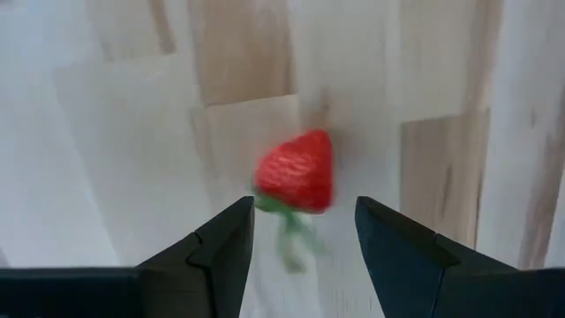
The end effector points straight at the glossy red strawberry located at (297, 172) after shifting 0.5 centimeters left and 1.6 centimeters up.
